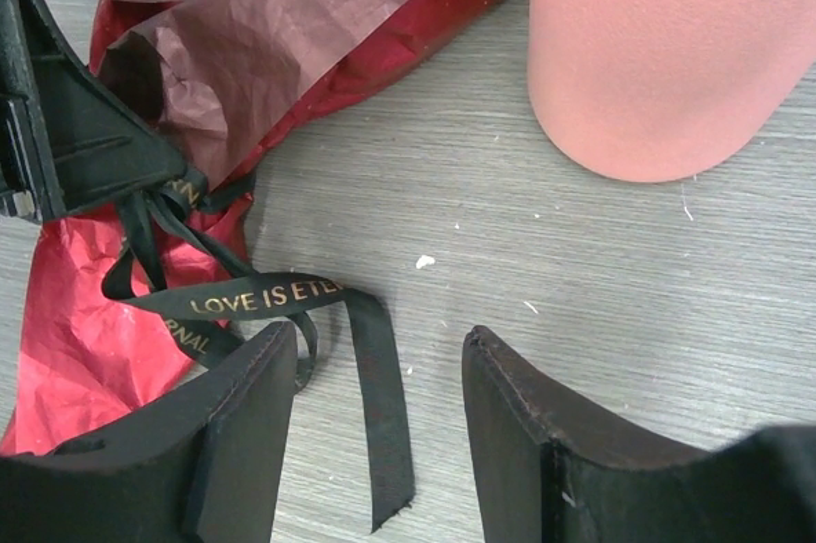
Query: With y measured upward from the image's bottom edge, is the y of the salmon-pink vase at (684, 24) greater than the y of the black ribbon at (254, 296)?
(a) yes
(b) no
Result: (a)
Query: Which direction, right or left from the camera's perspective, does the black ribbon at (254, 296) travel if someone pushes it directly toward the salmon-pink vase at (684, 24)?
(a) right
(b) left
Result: (a)
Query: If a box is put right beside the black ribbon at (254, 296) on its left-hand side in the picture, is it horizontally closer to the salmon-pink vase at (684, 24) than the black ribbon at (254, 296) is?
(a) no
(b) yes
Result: (a)
